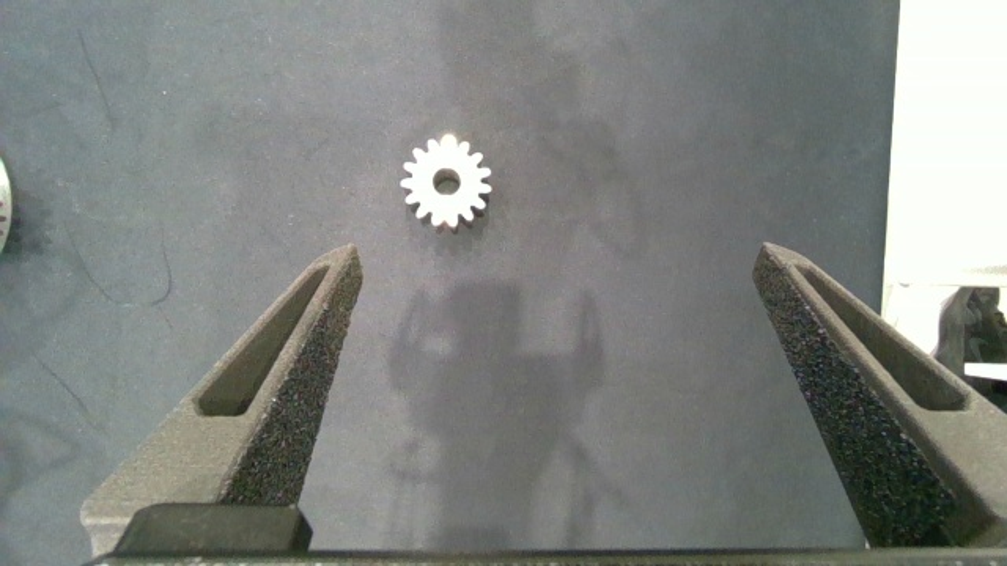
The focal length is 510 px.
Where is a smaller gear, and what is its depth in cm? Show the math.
Position in the image: (446, 164)
Edges: (413, 150), (472, 209)
Size in the image = √((472 − 413)² + (209 − 150)²) = 83 px
Physical size ≈ 4.7 cm
Depth = focal length × physical size ÷ size in the image = 510 × 4.7 ÷ 83 = 28.9 cm
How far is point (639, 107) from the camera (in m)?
0.325
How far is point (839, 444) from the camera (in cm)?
9.2
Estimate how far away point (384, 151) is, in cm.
31.0
